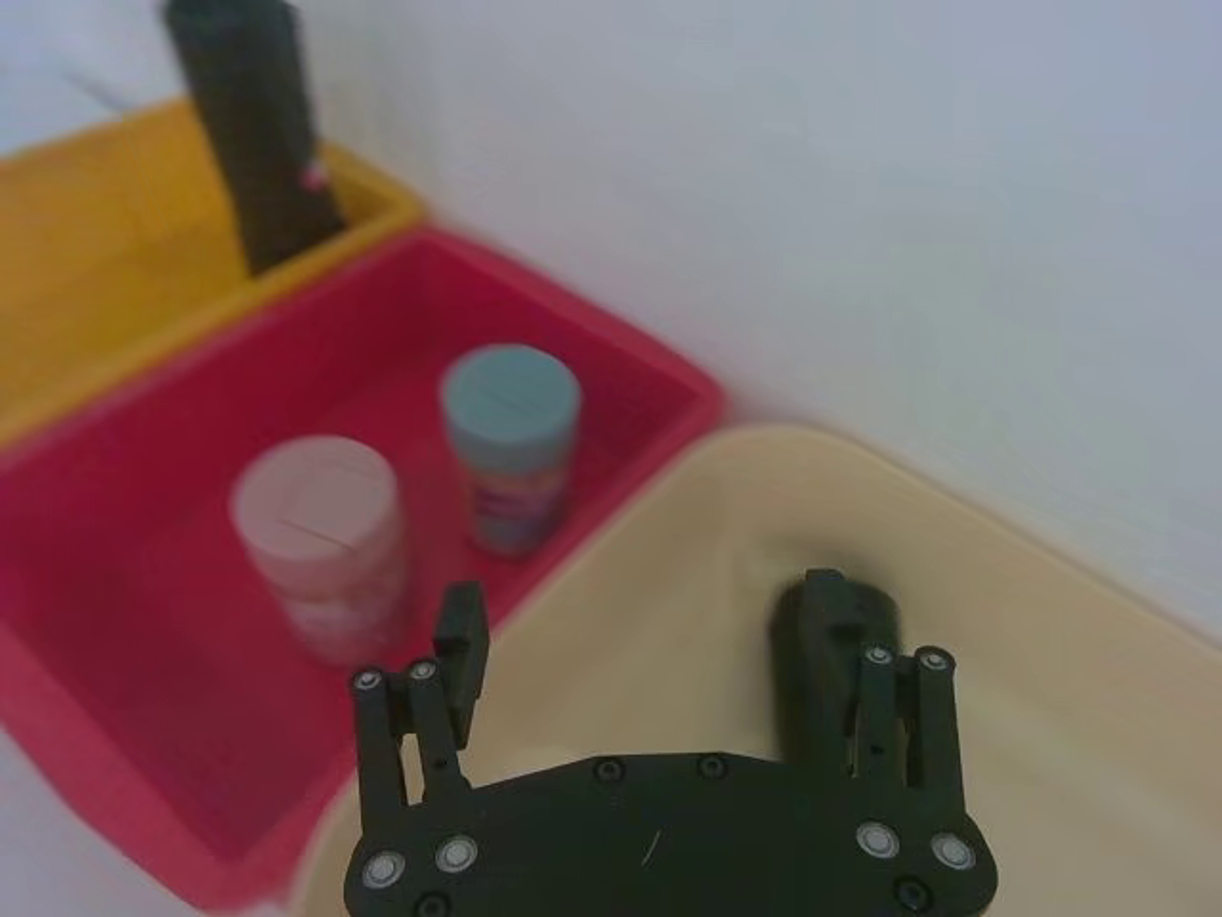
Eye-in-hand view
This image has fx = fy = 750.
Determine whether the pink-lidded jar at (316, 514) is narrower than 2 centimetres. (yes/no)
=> no
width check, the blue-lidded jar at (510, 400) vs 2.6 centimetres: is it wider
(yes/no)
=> yes
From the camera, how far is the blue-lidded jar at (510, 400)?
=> 27.0 centimetres
